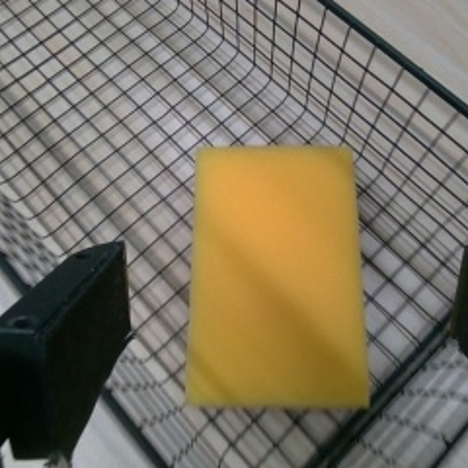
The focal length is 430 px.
> Need to know how long the yellow sponge is before moving on. (Unit: cm)
10.6 cm.
> How wide should I open the fingers to get around the yellow sponge? (Unit: cm)
6.7 cm.
> depth from camera for the yellow sponge
(Unit: cm)
16.8 cm.
